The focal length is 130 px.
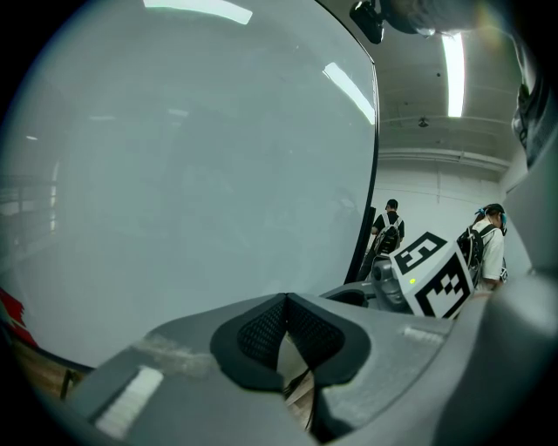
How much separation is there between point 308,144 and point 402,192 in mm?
2870

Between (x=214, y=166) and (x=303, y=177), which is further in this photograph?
(x=303, y=177)

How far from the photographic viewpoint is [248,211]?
13.5 centimetres

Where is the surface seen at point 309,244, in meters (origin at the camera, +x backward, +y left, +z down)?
(-0.194, -0.042, 0.030)

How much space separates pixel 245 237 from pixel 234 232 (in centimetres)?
1.3

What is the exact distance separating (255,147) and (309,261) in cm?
17.4

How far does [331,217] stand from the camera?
207 mm

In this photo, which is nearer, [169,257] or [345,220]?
[169,257]

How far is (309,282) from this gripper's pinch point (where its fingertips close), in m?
0.117

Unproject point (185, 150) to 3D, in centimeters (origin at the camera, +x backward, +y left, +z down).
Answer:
(-9.0, 8.4, -6.5)

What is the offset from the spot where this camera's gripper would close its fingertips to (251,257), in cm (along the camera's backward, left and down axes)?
(-3.7, 4.3, -1.5)

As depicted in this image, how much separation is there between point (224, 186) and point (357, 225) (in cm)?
25.8

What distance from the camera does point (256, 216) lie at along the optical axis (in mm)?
141

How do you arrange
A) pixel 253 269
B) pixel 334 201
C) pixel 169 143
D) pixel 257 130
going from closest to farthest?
pixel 169 143
pixel 257 130
pixel 253 269
pixel 334 201

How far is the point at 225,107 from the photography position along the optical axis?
97mm

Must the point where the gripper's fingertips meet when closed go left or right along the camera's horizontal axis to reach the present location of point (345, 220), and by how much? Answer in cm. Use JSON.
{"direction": "right", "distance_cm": 11.1}

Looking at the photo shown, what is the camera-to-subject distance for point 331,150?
0.594 feet

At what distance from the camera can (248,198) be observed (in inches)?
5.21

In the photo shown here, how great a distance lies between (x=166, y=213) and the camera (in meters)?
0.093

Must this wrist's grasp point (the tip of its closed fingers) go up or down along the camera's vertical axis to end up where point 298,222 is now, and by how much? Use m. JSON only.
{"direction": "up", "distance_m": 0.056}

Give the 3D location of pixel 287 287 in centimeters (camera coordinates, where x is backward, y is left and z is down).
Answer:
(-18.6, -0.8, 9.4)

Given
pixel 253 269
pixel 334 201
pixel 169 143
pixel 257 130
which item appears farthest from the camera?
pixel 334 201

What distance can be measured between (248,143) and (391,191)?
293.9 centimetres

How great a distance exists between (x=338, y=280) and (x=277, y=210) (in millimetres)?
208

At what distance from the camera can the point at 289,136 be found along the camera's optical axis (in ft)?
0.462

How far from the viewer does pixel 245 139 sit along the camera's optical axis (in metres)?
0.116

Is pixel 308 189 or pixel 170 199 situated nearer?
pixel 170 199
